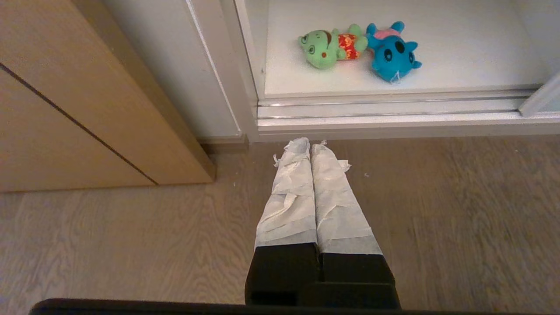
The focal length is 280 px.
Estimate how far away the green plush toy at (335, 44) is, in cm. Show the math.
Real size ~ 17.5 cm
Edge pixels: (306, 54), (363, 35)
Size in the image = sqrt((363 - 306)**2 + (54 - 35)**2) = 60 px
Distance from the camera = focal length * real size / size in the image = 280 * 17.5 / 60 = 81.7 cm
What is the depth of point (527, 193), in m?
0.73
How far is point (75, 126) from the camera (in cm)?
51.6
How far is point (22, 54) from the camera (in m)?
0.36
